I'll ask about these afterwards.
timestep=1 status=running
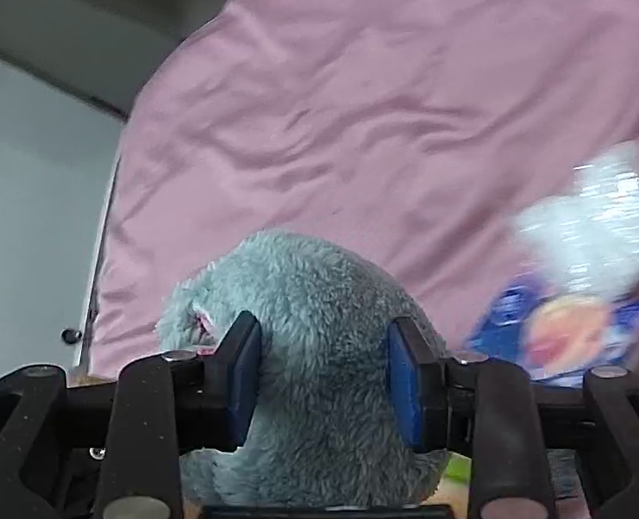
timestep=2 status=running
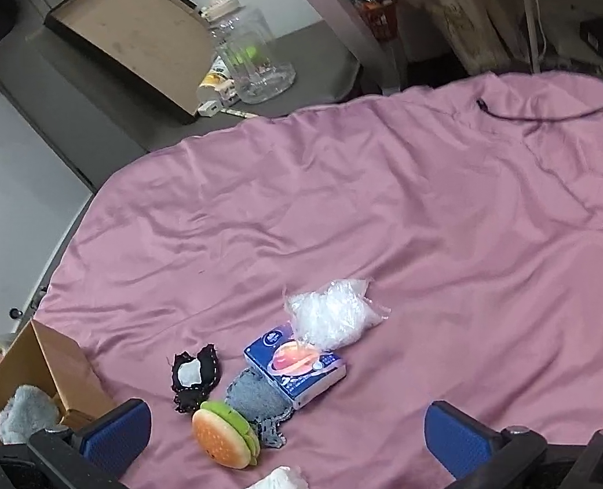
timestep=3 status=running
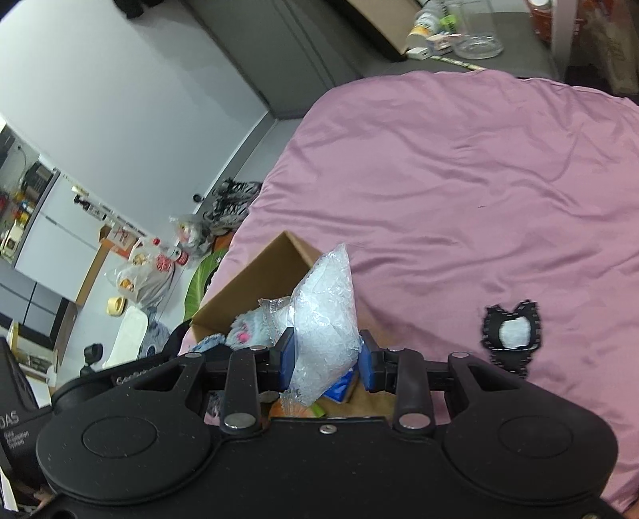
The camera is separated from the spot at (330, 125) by 48.4 cm.
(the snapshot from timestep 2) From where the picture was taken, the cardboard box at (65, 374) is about 36.8 cm away.
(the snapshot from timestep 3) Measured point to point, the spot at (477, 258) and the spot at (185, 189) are 133.4 cm apart.
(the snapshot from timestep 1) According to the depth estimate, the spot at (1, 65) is 153.5 cm from the camera.
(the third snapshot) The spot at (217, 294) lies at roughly 29.7 cm from the camera.
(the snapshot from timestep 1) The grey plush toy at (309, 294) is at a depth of 13.6 cm.
